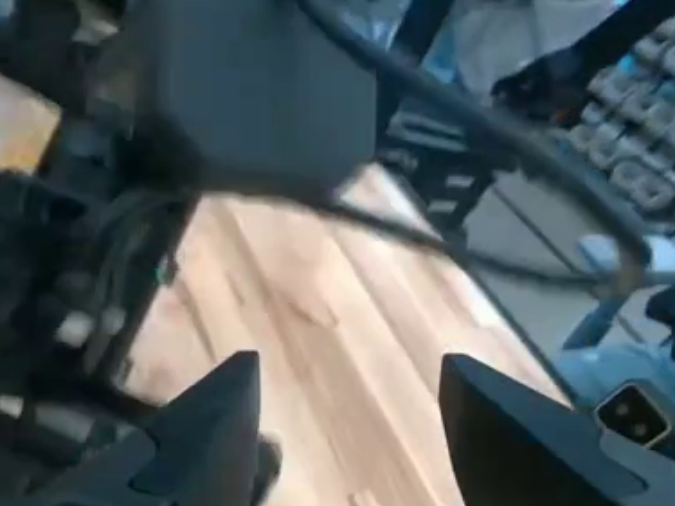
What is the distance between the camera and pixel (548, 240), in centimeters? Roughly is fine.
278 cm.

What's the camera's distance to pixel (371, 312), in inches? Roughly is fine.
18 in.

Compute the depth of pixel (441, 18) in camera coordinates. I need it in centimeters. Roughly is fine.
65 cm.

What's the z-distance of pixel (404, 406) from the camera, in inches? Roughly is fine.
15 in.

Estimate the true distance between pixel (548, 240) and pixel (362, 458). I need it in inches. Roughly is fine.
104 in.

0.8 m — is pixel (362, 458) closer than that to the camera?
Yes.

